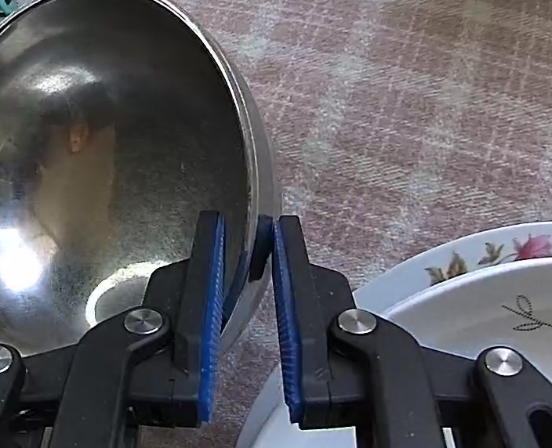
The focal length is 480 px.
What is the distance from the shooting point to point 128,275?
0.545 ft

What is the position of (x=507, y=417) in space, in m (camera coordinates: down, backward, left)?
(0.032, -0.065, -0.035)

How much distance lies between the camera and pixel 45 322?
16.6 cm

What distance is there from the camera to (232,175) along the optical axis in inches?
5.61

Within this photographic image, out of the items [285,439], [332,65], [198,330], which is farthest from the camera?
[332,65]

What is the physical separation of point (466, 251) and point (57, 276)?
14.6 cm

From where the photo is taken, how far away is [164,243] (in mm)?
161

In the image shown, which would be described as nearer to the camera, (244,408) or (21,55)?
(21,55)

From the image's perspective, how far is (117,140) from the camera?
0.17 metres

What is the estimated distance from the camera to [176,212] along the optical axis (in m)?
0.16

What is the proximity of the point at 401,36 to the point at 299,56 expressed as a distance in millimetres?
47

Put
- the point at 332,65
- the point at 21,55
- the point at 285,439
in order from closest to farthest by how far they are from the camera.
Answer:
the point at 285,439 → the point at 21,55 → the point at 332,65

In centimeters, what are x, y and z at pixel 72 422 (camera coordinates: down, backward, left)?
(3.0, -6.1, 2.7)

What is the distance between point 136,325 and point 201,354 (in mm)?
13

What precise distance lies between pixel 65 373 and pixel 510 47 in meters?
0.19

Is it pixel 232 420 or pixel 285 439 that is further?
pixel 232 420

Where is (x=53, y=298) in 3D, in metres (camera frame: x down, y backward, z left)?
(0.032, -0.169, 0.082)

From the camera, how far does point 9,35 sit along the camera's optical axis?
6.07 inches

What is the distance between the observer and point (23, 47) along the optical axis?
15.9 cm

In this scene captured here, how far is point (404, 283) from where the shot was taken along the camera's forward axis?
0.516ft

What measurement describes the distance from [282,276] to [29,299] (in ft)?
0.39

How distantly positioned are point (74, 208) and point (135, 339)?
0.358 ft

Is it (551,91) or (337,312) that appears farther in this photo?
(551,91)
